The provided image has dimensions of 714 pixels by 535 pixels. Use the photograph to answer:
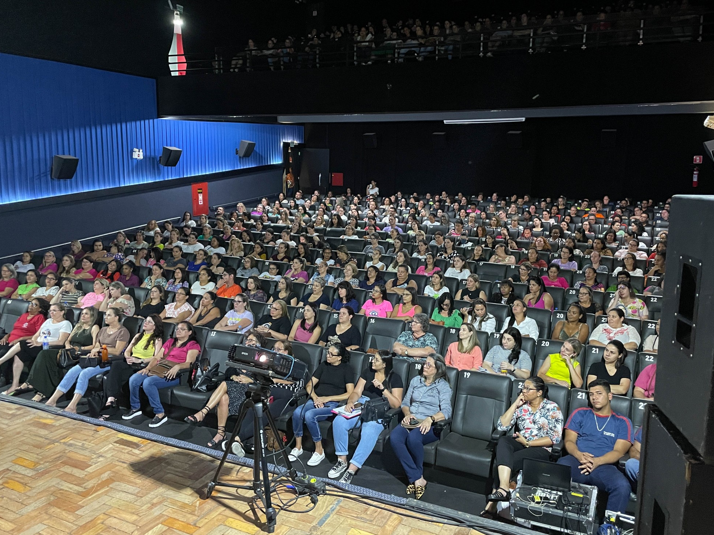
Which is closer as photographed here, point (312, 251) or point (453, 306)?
point (453, 306)

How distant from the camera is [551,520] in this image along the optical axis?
3675 mm

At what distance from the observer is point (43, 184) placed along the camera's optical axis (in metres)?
11.8

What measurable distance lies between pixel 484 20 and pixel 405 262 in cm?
1163

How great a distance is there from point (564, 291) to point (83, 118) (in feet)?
34.3

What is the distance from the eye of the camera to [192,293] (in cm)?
790

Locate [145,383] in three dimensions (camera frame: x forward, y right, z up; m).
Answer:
(5.58, -1.97, -1.08)

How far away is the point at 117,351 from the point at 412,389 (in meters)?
3.22

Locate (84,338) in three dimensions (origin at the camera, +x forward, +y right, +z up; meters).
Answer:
(6.47, -2.93, -0.76)

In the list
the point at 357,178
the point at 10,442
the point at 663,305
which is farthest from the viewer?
the point at 357,178

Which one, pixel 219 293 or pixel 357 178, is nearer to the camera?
pixel 219 293

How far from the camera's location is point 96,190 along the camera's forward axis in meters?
13.1

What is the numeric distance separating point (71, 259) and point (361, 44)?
276 inches

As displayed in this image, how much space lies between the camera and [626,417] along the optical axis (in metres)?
4.35

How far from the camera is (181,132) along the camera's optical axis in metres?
15.6

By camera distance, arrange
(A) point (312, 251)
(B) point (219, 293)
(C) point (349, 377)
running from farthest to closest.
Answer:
(A) point (312, 251) → (B) point (219, 293) → (C) point (349, 377)

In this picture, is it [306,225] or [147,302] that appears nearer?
[147,302]

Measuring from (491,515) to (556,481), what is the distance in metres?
0.53

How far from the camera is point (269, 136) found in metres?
19.9

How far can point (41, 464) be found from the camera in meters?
4.04

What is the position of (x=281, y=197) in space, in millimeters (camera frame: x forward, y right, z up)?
(17240, -2161, 2013)

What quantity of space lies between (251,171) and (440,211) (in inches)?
311

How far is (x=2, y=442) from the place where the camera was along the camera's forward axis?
433 centimetres
